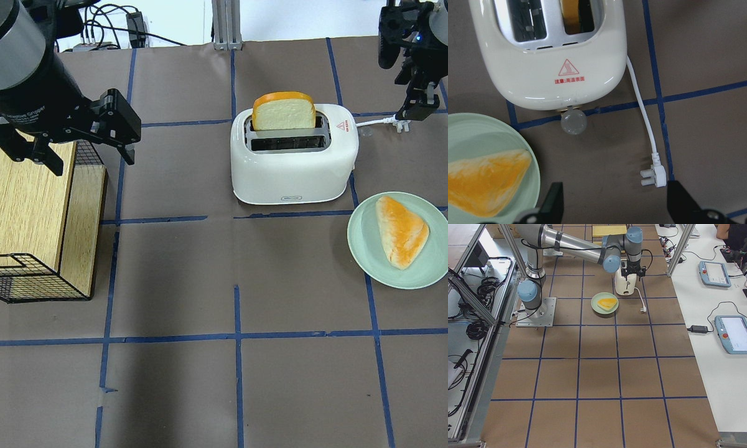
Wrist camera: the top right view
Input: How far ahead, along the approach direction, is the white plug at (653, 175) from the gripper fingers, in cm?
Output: 18.9 cm
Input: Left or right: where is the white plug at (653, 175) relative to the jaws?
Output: Right
